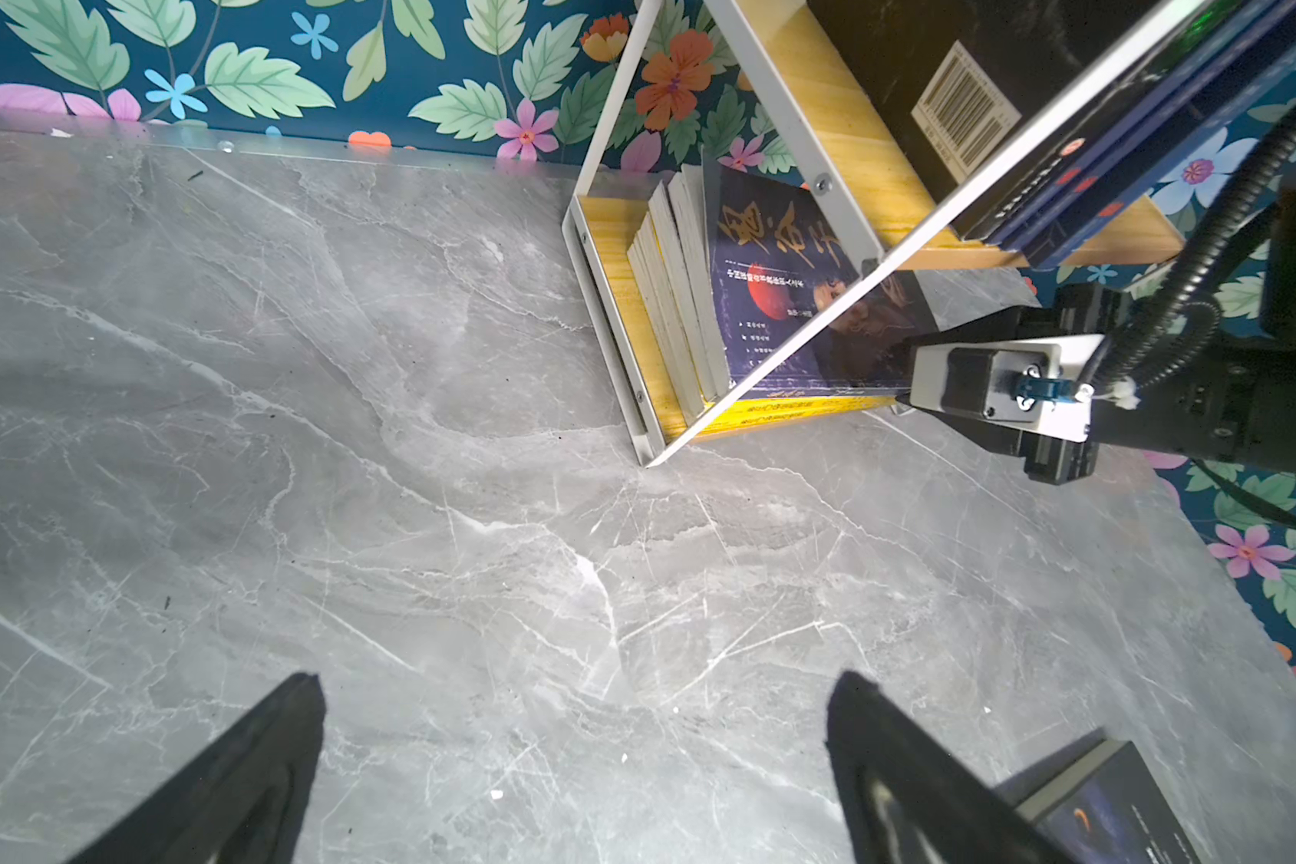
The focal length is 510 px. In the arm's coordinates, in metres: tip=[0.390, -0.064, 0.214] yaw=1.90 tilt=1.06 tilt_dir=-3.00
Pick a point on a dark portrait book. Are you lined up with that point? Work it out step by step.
Dark portrait book: at (772, 278)
Going straight down, the gripper lands at: (443, 740)
Gap right in the picture ≈ 0.163 m
Gap up in the picture ≈ 0.236 m
Picture right, in the arm's axes = (cos(yaw), sin(yaw)) = (cos(1.90), sin(1.90)) = (-0.323, 0.946)
Picture up, in the arm's axes = (-sin(yaw), cos(yaw)) = (-0.946, -0.323)
Move = gap right · picture right + gap up · picture up = 0.163 · (-0.323, 0.946) + 0.236 · (-0.946, -0.323) = (-0.276, 0.078) m
Target = tip + move = (0.390, -0.064) + (-0.276, 0.078) = (0.114, 0.014) m
Length of the move = √((-0.276)² + 0.078²) = 0.287 m
Lined up (within 0.02 m)? 0.287 ≥ 0.02, so no
